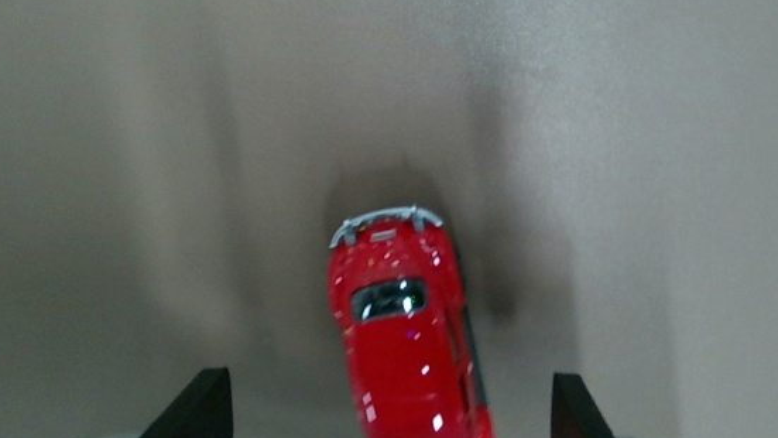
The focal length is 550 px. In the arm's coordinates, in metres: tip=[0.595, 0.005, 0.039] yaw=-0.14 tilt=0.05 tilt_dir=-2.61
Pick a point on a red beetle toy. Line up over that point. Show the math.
Red beetle toy: at (410, 377)
Going straight down, the gripper lands at: (396, 386)
Error right in the image ≈ 0.004 m
Error up in the image ≈ 0.003 m
Image right, in the arm's axes = (cos(yaw), sin(yaw)) = (cos(-0.14), sin(-0.14)) = (0.990, -0.140)
Image up, in the arm's axes = (-sin(yaw), cos(yaw)) = (0.140, 0.990)
Move = error right × image right + error up × image up = 0.004 × (0.990, -0.140) + 0.003 × (0.140, 0.990) = (0.004, 0.002) m
New position = tip + move = (0.595, 0.005) + (0.004, 0.002) = (0.599, 0.007) m
Distance to move = √(0.004² + 0.002²) = 0.004 m
Lined up before the move (within 0.02 m)? 0.004 < 0.02, so yes
